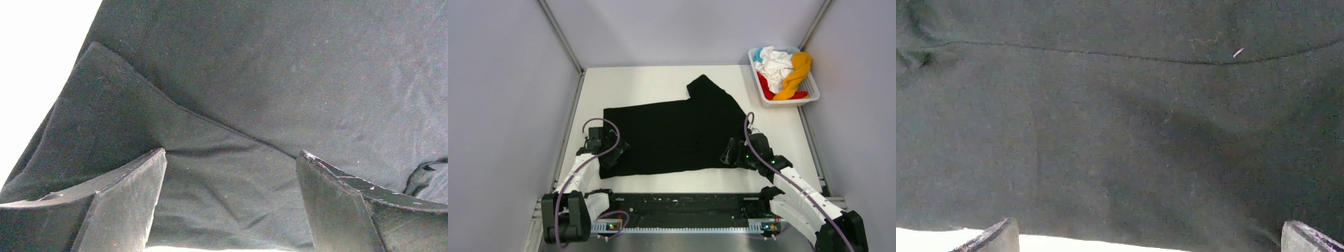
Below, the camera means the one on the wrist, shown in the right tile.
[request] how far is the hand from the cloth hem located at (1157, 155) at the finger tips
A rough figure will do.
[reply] Around 4 centimetres.
